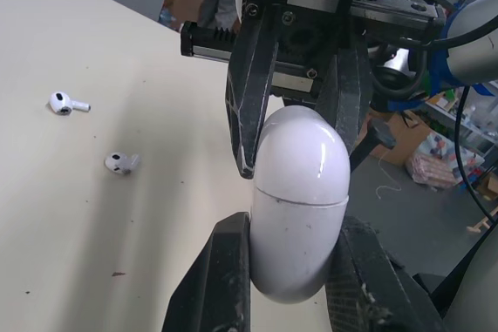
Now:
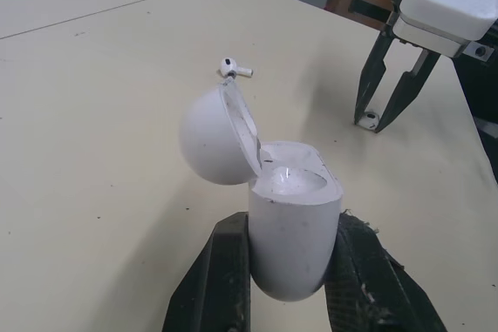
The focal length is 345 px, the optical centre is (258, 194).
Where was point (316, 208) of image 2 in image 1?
moved
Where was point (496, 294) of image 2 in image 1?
hidden
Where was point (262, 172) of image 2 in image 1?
moved
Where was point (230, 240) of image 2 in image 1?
on the gripper
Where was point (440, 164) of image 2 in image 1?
hidden
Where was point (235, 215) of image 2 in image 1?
on the gripper
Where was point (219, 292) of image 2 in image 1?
on the gripper
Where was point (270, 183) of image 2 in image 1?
moved
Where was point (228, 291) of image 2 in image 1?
on the gripper
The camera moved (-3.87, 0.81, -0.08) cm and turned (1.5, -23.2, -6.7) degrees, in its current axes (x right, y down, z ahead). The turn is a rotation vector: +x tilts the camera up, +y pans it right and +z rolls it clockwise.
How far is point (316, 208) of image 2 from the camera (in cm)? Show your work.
Same point in image 1: it moved, so can't triangulate
Depth: about 6.9 cm
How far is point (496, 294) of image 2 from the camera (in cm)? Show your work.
Same point in image 1: hidden, so can't triangulate
Depth: about 20.9 cm
